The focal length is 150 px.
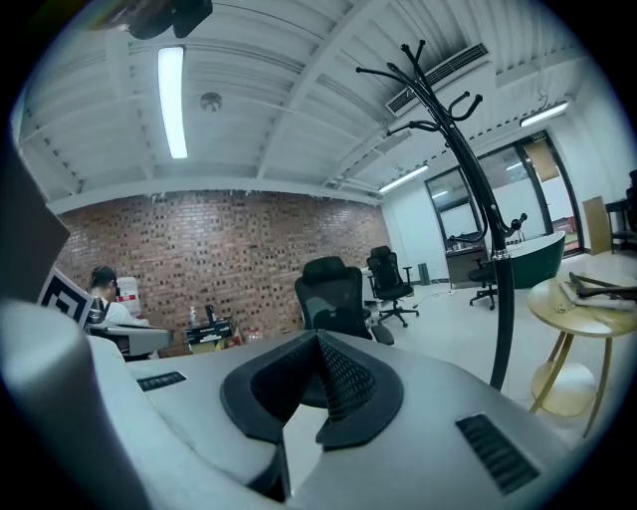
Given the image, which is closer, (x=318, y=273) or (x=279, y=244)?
(x=318, y=273)

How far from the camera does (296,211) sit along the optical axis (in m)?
3.655

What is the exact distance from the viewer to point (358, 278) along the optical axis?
141.3cm

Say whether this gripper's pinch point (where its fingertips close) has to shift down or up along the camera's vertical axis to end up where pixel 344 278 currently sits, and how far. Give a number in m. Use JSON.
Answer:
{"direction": "down", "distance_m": 0.178}

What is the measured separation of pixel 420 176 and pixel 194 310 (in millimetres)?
7756

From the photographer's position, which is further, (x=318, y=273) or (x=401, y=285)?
(x=401, y=285)

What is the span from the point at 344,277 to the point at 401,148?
14.251 feet

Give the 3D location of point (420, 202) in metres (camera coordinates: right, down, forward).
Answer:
(4.210, -2.015, 5.070)

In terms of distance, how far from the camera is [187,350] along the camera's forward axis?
72.71 inches

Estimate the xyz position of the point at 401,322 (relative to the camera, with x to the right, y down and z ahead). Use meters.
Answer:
(1.809, 1.391, 2.700)

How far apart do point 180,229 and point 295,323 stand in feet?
9.415

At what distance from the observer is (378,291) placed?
3.117 m

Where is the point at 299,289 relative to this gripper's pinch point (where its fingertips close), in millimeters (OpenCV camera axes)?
(-136, 308, 1425)

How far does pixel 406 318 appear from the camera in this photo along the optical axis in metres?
2.813

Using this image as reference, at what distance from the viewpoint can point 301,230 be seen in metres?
3.602

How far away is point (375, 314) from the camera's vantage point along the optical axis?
343.1cm

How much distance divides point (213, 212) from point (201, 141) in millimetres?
1376

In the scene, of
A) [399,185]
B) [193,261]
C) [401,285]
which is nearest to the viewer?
[193,261]

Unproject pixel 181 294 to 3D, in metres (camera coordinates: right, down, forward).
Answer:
(-2.171, 0.666, 2.014)

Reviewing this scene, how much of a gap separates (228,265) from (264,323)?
1278 mm

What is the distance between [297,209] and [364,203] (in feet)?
10.612

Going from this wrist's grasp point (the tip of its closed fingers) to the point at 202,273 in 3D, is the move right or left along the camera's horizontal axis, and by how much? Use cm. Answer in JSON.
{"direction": "left", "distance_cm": 190.1}

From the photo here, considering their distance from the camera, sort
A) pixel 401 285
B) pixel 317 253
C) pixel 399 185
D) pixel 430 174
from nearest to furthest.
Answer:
pixel 401 285
pixel 317 253
pixel 430 174
pixel 399 185

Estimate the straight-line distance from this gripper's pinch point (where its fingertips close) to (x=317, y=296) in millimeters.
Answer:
1401

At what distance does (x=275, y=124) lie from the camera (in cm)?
211.6

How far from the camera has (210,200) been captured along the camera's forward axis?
258.7cm

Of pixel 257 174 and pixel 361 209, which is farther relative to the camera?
pixel 361 209
